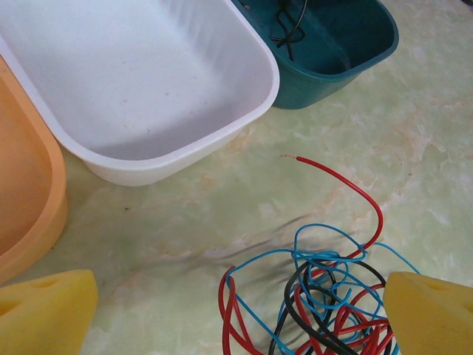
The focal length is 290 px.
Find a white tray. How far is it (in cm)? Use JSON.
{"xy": [185, 148], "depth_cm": 17.3}
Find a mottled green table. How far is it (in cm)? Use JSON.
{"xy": [185, 222], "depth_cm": 22.3}
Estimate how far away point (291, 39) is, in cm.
33.0
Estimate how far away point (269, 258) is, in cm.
23.1
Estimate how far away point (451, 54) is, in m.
0.431
